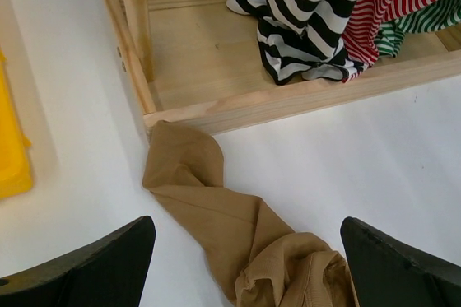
Input: To grab the yellow bin @ column 11, row 179, do I steer left or right? Answer in a sentence.
Output: With respect to the fingers, the yellow bin @ column 11, row 179 is located on the left.
Input: gap between jaw tips and the black-and-white striped garment @ column 304, row 19, in centimetres? Reply in plain English.
Output: Distance from the fingertips to the black-and-white striped garment @ column 304, row 19: 27.7 centimetres.
Input: What's the approach-axis offset to the yellow bin @ column 11, row 179 from the fingertips, in centimetres? Answer in a sentence.
Output: The along-axis distance from the fingertips to the yellow bin @ column 11, row 179 works out to 10.8 centimetres.
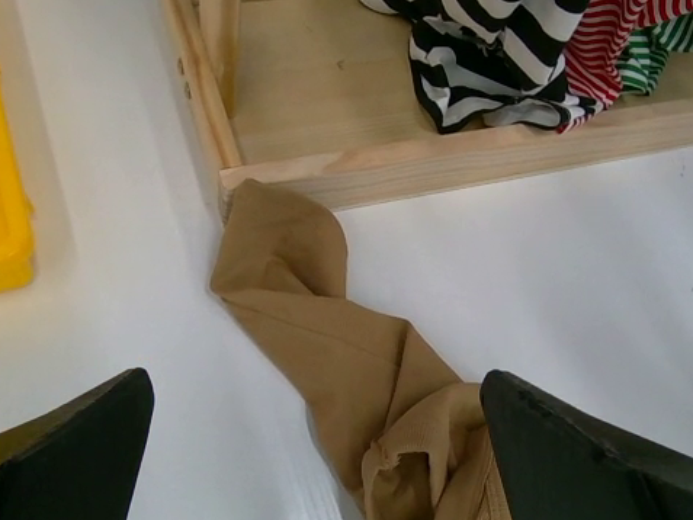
Input: To grab the black-and-white striped garment @ column 493, row 23, do I steer left or right? Answer in a sentence.
Output: With respect to the fingers, the black-and-white striped garment @ column 493, row 23 is located on the right.
Input: What's the approach-axis offset to the black-and-white striped garment @ column 493, row 23 from the fingertips, in centimetres? Answer in a sentence.
Output: The along-axis distance from the fingertips to the black-and-white striped garment @ column 493, row 23 works out to 29.4 centimetres.
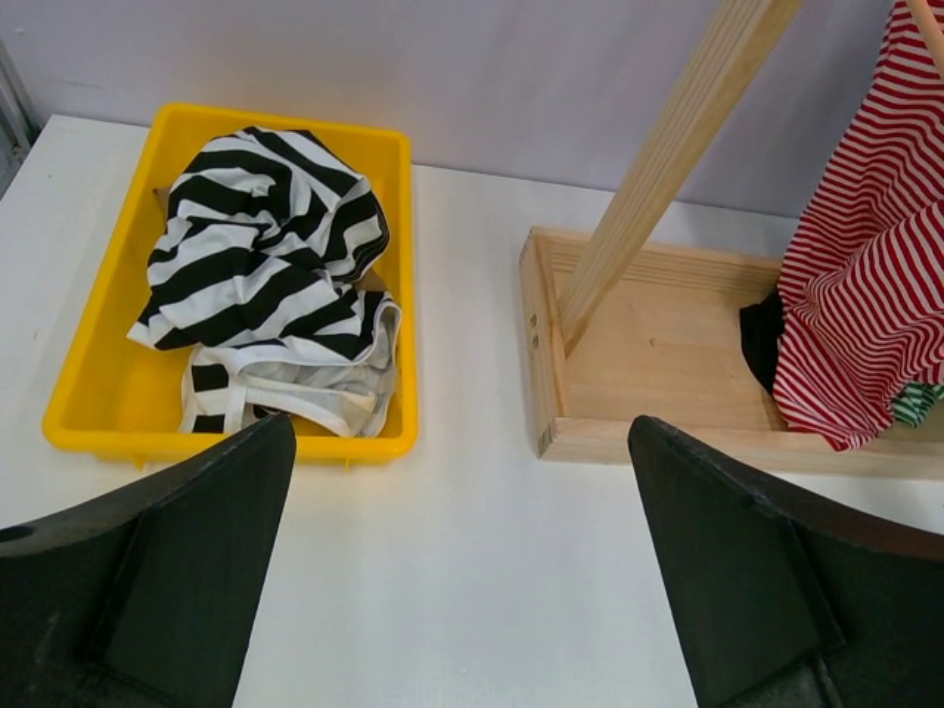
Input: To grab the black-and-white striped garment @ column 276, row 227, do I steer left or right? Answer in a sentence.
Output: With respect to the fingers, the black-and-white striped garment @ column 276, row 227 is located on the left.
Input: What's the approach-axis offset to the yellow bin @ column 115, row 397 from the fingertips, in centimetres? Answer in a sentence.
Output: The along-axis distance from the fingertips to the yellow bin @ column 115, row 397 works out to 17.9 centimetres.
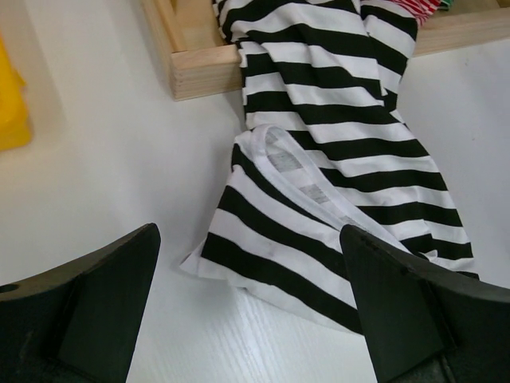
Input: To grab the yellow bin @ column 14, row 132, do I steer left or right? Answer in a sentence.
Output: With respect to the fingers, the yellow bin @ column 14, row 132 is located on the left.
Input: What's the approach-axis offset to the yellow bin @ column 14, row 132 from the fingertips, in centimetres? Answer in a sentence.
Output: The along-axis distance from the fingertips to the yellow bin @ column 14, row 132 works out to 10.1 centimetres.
